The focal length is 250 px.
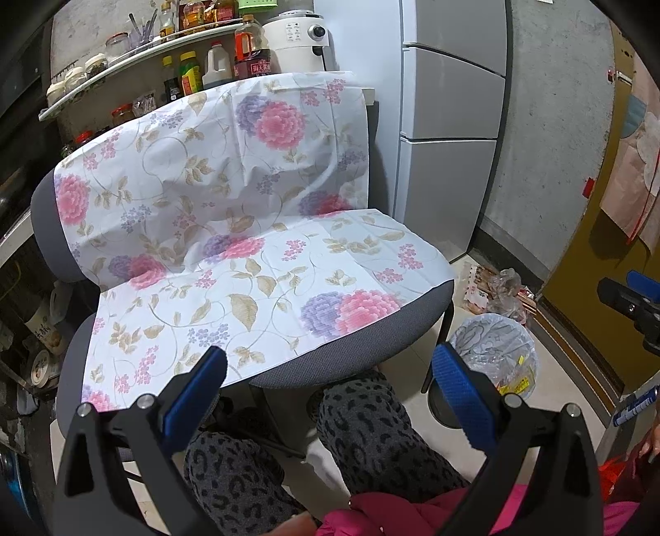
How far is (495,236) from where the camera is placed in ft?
3.307

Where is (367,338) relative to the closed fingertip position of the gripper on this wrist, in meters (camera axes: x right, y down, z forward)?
(0.054, 0.051, 0.220)

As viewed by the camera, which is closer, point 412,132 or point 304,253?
point 304,253

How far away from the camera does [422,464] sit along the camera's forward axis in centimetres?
24.7

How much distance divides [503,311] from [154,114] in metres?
1.201

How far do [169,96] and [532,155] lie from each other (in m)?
1.337

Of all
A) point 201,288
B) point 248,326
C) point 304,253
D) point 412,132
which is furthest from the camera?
point 412,132

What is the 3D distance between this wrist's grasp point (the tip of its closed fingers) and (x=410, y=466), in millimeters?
255

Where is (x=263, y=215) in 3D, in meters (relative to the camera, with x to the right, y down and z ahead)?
(-0.154, -0.146, 0.566)

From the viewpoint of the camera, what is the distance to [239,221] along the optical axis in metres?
0.542

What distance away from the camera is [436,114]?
1.741 feet

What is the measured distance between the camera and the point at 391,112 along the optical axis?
0.571 meters

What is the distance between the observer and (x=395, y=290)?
0.405m

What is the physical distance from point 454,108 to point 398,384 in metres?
0.853

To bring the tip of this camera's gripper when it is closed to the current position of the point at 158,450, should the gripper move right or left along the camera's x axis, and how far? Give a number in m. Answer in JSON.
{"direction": "left", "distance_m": 0.044}

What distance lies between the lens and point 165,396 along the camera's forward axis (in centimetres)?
6.5

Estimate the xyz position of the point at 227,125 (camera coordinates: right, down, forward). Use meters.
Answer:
(-0.203, -0.305, 0.413)

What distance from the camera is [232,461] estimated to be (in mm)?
254

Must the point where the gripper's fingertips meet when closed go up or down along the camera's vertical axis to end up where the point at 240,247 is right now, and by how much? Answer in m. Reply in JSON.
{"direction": "up", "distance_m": 0.103}

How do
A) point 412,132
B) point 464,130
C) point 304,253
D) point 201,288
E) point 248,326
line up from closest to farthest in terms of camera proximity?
point 248,326 → point 201,288 → point 304,253 → point 412,132 → point 464,130

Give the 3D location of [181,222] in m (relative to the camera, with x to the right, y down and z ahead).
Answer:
(-0.311, -0.116, 0.461)

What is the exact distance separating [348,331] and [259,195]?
35.6 cm

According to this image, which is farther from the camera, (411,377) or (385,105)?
(411,377)

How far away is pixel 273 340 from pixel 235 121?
1.396ft

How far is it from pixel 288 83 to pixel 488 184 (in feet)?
3.101

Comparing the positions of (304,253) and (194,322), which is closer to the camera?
(194,322)

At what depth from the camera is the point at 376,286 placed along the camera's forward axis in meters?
0.416
